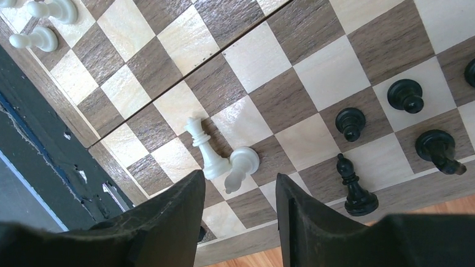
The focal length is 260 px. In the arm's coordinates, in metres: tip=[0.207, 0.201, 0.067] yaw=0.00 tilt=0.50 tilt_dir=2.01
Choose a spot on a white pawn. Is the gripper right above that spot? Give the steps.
White pawn: at (41, 39)
Going straight down, the gripper lands at: (247, 162)
Offset right in the picture ≈ -0.138 m
Offset up in the picture ≈ 0.073 m
Picture right, in the arm's axes = (cos(yaw), sin(yaw)) = (cos(0.00), sin(0.00)) = (1.000, 0.000)
Picture up, in the arm's axes = (-sin(yaw), cos(yaw)) = (0.000, 1.000)
Move = offset right × picture right + offset up × picture up = -0.138 × (1.000, 0.000) + 0.073 × (0.000, 1.000) = (-0.138, 0.073) m
New position = tip + move = (0.207, 0.201) + (-0.138, 0.073) = (0.069, 0.274) m
Length of the move = √((-0.138)² + 0.073²) = 0.156 m
Lined up (within 0.02 m)? 0.156 ≥ 0.02, so no
